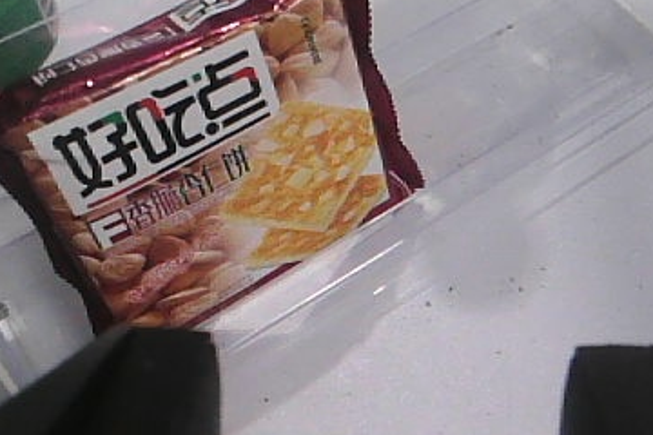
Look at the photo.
Q: Let's figure out how wide the dark red snack packet at [211, 145] is. Round it.
A: About 0.14 m
Q: For this image, determine the depth of the dark red snack packet at [211, 145]. Round it.
A: About 0.31 m
